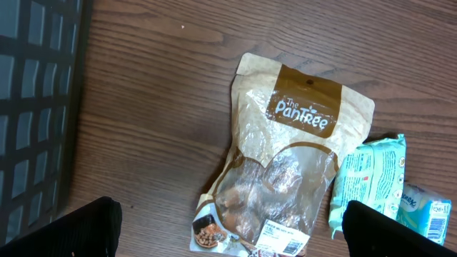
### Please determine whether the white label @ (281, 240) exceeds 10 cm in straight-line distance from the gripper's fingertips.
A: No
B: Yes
B

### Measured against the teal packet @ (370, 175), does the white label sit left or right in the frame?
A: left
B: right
A

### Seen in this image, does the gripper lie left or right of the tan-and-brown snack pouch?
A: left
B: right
A

